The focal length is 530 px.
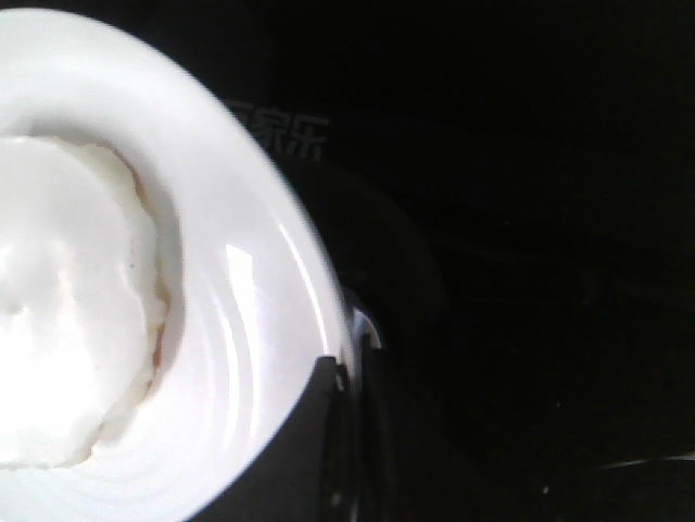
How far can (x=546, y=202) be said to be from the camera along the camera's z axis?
0.17m

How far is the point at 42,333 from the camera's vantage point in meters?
0.14

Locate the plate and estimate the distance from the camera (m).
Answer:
[240, 327], 0.129 m

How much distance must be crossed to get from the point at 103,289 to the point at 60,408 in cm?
3.5

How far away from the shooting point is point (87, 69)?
0.12 metres

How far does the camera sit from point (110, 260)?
13.1 centimetres

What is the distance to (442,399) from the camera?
0.17m

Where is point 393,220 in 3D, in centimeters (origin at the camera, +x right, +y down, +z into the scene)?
(1.7, -0.9, 17.8)

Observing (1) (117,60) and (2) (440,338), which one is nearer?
(1) (117,60)

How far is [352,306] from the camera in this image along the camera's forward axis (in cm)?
17.9

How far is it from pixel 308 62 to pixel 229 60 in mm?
33

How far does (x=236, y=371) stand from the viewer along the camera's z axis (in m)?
0.13

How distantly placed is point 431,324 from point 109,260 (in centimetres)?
9.7

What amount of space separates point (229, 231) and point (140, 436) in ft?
0.20

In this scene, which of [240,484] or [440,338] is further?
[440,338]

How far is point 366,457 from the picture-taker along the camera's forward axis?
0.08 meters

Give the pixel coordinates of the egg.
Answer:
[65, 327]

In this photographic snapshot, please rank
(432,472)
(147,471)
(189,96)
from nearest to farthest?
(432,472) → (189,96) → (147,471)

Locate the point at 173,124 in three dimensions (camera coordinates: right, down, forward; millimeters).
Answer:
(-40, -29, 124)
